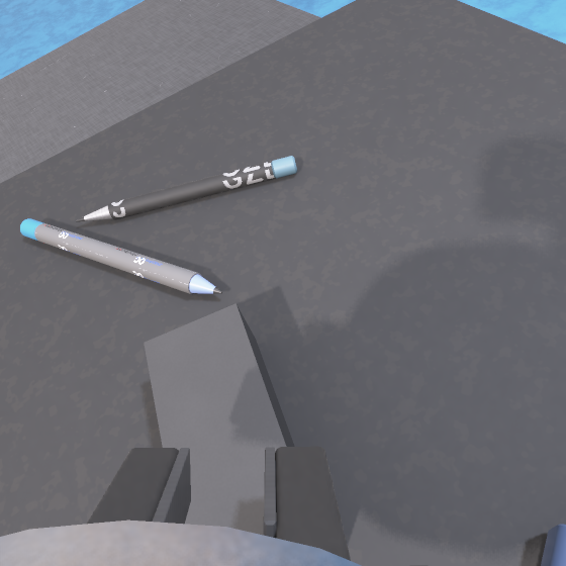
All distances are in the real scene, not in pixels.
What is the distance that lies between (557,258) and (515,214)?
0.092 feet

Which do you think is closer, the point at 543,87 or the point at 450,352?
the point at 450,352

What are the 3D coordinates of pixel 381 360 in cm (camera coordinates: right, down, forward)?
(3.9, 3.1, 18.3)

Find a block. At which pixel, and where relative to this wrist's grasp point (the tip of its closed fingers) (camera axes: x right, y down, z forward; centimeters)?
(217, 415), offset (-0.8, -0.2, 4.3)

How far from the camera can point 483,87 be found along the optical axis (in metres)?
0.265

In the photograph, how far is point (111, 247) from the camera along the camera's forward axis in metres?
0.240

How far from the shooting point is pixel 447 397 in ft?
0.556

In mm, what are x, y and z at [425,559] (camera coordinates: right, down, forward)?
(44, 85, 143)

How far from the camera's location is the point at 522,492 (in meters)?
0.147

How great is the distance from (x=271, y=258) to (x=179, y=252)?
2.01 inches

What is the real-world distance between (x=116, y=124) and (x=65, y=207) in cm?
8.0

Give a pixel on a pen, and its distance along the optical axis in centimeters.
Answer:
[119, 258], 23.4 centimeters

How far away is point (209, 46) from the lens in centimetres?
36.8

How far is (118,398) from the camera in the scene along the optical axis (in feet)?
0.654

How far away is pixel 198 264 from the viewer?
9.22 inches

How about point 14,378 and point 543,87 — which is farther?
point 543,87

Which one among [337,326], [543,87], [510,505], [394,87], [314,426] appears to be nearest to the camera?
[510,505]

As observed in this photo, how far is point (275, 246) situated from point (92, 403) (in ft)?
0.360

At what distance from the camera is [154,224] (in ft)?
0.848
